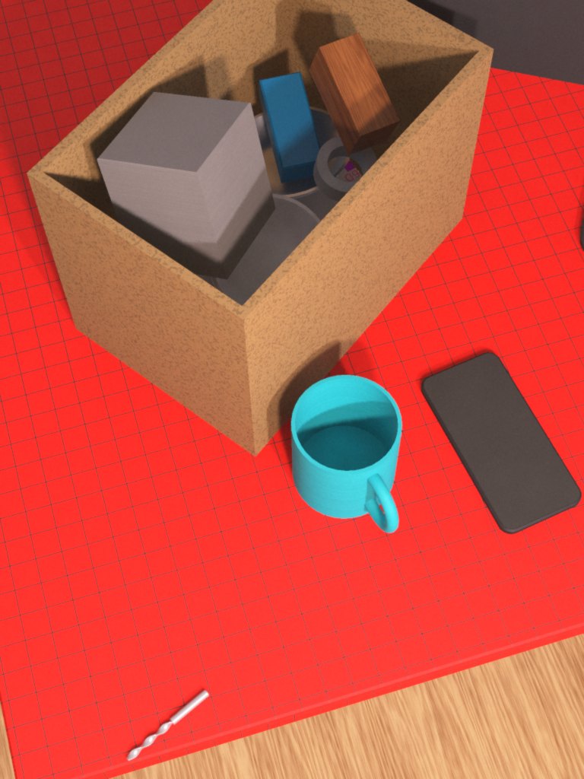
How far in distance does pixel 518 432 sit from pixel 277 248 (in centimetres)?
25.0

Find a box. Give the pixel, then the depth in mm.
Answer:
[191, 180], 886 mm

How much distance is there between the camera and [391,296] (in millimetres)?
1110

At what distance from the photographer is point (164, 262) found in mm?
874

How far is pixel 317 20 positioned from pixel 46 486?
447 millimetres

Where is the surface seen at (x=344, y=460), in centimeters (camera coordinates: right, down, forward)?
(4.3, 5.8, 104.0)

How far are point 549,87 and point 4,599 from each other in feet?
2.29

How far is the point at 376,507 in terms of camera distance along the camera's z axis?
99.8 cm

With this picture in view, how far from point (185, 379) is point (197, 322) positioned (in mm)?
117

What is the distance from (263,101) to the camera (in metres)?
1.05

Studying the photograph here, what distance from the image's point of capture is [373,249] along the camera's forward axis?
995 millimetres

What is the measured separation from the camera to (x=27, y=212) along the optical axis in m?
1.16

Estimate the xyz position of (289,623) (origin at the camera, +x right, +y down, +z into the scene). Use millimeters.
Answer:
(-2, 180, 981)

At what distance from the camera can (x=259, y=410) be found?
988 millimetres

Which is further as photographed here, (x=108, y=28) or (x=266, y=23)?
(x=108, y=28)

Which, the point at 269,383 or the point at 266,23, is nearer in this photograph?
the point at 269,383

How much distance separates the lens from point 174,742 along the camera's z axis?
94.0cm

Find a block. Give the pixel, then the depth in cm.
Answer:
[290, 125], 104.1 cm

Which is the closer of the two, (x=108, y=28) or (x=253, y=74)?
(x=253, y=74)
